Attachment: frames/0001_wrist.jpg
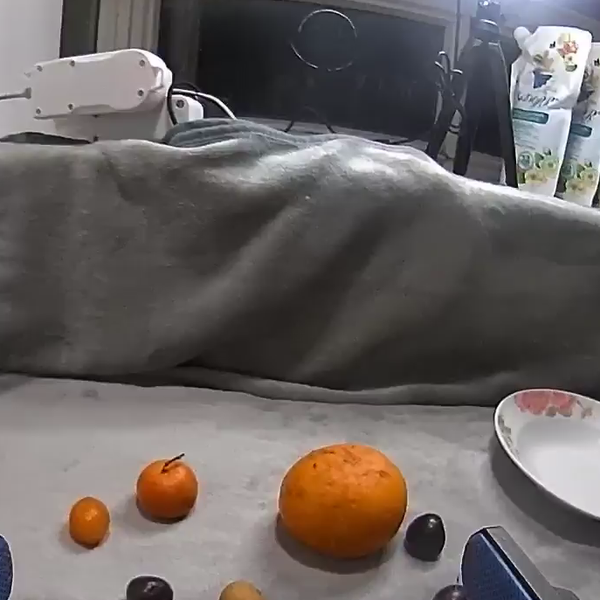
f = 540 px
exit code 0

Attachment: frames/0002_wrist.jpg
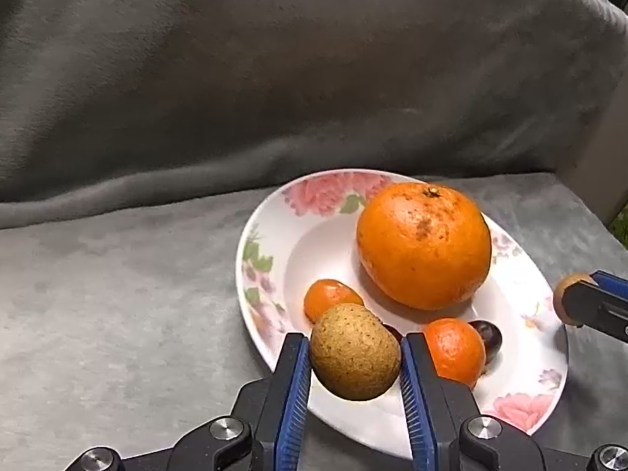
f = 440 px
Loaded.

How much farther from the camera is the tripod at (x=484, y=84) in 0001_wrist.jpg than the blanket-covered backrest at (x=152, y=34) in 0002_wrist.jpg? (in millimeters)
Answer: 271 mm
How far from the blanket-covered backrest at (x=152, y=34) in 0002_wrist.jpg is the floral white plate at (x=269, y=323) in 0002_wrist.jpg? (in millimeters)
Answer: 141 mm
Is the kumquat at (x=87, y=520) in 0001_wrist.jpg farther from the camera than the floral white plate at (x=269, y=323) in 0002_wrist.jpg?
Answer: Yep
